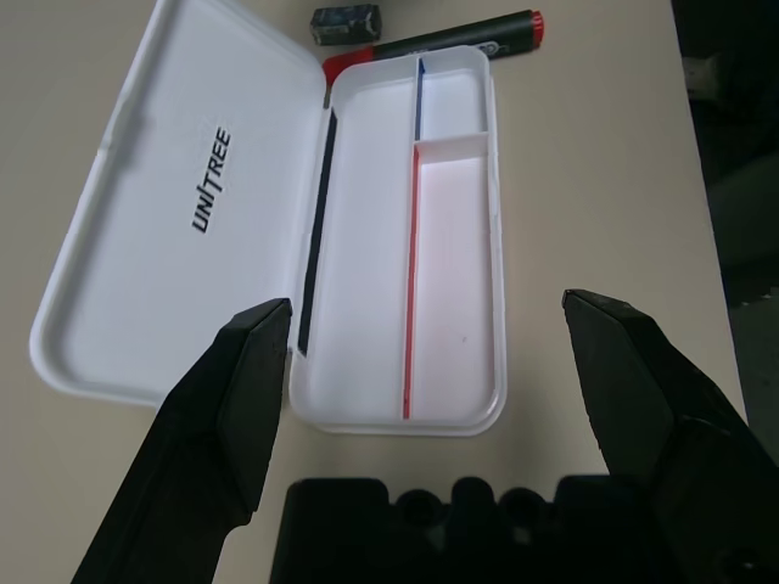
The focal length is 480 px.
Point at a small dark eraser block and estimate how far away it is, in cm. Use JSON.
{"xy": [347, 18], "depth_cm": 29.0}
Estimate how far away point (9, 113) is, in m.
0.34
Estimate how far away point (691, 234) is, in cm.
20.3
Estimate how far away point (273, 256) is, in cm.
21.7
